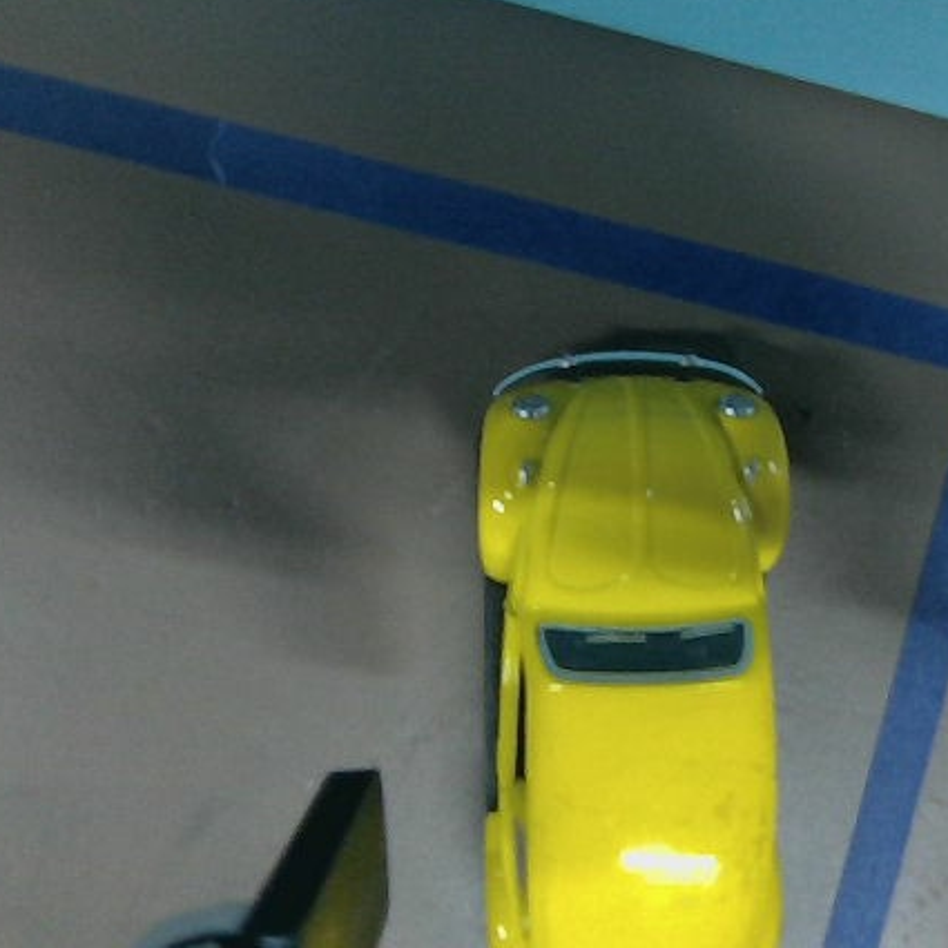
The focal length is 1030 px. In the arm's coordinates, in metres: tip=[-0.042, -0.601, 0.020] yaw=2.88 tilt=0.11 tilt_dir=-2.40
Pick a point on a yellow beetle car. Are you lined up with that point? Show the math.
Yellow beetle car: pixel (634, 705)
Going straight down, the gripper lands at: (694, 793)
Gap right in the image ≈ -0.010 m
Gap up in the image ≈ 0.019 m
Image right, in the arm's axes = (cos(yaw), sin(yaw)) = (cos(2.88), sin(2.88)) = (-0.966, 0.259)
Image up, in the arm's axes = (-sin(yaw), cos(yaw)) = (-0.259, -0.966)
Move = gap right × image right + gap up × image up = -0.010 × (-0.966, 0.259) + 0.019 × (-0.259, -0.966) = (0.005, -0.021) m
Goal = tip + move = (-0.042, -0.601) + (0.005, -0.021) = (-0.037, -0.622) m
Length of the move = √(0.005² + (-0.021)²) = 0.022 m
Lined up (within 0.02 m)? 0.022 ≥ 0.02, so no
